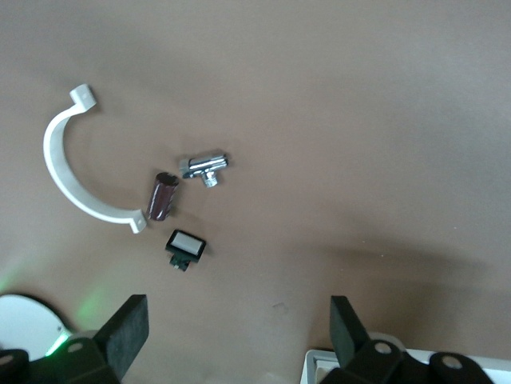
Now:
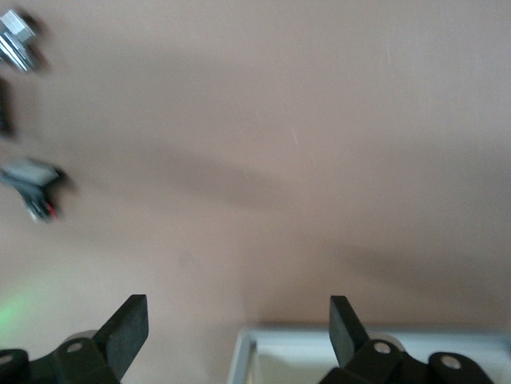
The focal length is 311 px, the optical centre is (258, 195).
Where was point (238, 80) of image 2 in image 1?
[357, 220]
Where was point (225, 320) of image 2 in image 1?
[292, 340]
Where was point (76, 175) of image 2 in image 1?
[215, 245]
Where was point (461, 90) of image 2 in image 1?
[486, 252]
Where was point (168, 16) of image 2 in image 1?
[325, 178]
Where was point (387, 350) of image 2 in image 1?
on the gripper
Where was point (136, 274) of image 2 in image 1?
[236, 307]
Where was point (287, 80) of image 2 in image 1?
[388, 227]
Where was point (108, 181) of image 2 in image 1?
[239, 253]
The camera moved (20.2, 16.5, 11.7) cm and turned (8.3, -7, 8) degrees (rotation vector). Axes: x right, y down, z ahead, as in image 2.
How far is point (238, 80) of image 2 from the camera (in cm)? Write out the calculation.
Same point in image 1: (357, 220)
Lens distortion: small
Without the rotation = (357, 220) rotated by (-8.3, 7, -8) degrees = (409, 251)
Shift in x = 409 - 238 = 171 px
Pixels from centre = 409 - 258 = 151 px
Depth = (focal length * move right - pixels from centre * move ahead) / shift = (311 * 20.2 - 151 * 11.7) / 171 = (6282.2 - 1766.7) / 171 = 4515.5 / 171 = 26.4 cm
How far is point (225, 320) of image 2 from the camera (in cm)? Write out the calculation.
Same point in image 1: (292, 340)
Lens distortion: small
Without the rotation = (292, 340) rotated by (-8.3, 7, -8) degrees = (361, 394)
Shift in x = 361 - 225 = 136 px
Pixels from centre = 361 - 258 = 103 px
Depth = (focal length * move right - pixels from centre * move ahead) / shift = (311 * 20.2 - 103 * 11.7) / 136 = (6282.2 - 1205.1) / 136 = 5077.1 / 136 = 37.3 cm
